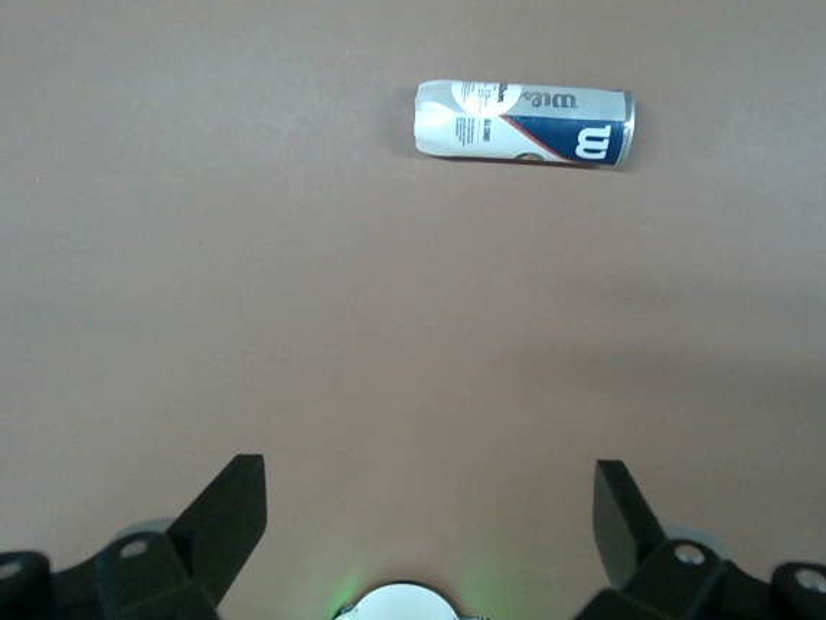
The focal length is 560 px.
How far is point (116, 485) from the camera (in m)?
0.702
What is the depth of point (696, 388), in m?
0.662
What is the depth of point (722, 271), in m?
0.638
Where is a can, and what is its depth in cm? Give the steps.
Location: (500, 121)
Edges: (416, 116), (633, 129)
Size in pixels = √((633 − 416)² + (129 − 116)²) = 217 px
Real size ≈ 21.3 cm
Depth = focal length × real size / size in pixels = 560 × 21.3 / 217 = 55.0 cm
